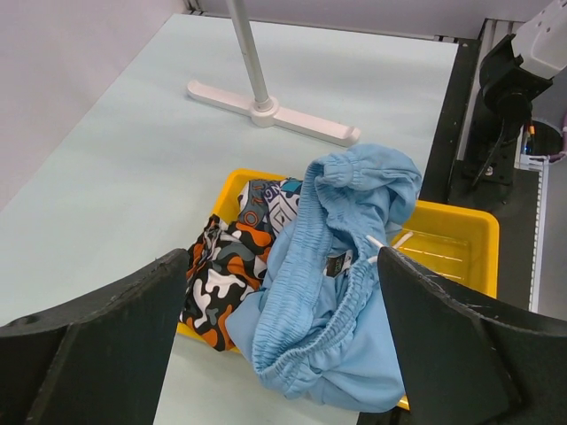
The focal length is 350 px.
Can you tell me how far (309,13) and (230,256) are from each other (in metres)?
0.678

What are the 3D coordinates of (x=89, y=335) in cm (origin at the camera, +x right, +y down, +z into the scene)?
(-4.3, 2.6, 7.5)

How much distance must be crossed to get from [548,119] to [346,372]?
537 millimetres

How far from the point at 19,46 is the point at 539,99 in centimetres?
90.8

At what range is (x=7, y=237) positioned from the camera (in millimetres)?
603

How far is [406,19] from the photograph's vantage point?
29.98 inches

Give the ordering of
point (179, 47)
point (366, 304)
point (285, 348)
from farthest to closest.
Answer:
point (179, 47)
point (366, 304)
point (285, 348)

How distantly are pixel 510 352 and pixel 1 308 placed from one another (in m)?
0.689

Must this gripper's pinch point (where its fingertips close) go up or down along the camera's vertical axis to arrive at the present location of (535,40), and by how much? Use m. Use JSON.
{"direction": "up", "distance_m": 0.228}

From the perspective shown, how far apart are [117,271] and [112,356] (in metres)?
0.508

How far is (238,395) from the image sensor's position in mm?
430

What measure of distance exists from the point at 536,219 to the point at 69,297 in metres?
0.700

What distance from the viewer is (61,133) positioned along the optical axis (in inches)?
27.96

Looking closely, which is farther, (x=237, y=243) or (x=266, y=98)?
(x=266, y=98)

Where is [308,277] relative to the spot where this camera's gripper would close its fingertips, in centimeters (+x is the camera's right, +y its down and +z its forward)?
(2.5, 4.8, 21.6)

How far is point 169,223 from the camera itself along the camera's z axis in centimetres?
57.0

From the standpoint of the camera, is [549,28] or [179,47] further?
[179,47]

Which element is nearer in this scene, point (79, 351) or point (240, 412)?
point (79, 351)

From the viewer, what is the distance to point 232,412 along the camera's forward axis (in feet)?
1.383

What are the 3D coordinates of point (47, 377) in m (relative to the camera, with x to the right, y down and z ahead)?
(-0.044, 0.030, 0.063)

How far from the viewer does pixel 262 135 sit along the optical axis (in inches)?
25.06

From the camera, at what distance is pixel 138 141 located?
26.68 inches

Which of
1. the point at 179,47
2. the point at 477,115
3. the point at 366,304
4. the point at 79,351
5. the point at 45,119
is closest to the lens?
the point at 79,351

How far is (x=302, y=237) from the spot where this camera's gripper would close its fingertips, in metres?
0.245

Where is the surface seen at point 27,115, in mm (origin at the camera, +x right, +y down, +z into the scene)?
(-485, -187, 643)

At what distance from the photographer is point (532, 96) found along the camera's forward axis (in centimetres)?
45.1

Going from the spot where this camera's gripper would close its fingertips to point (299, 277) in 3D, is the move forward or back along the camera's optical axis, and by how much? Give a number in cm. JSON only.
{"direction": "forward", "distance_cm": 21.3}
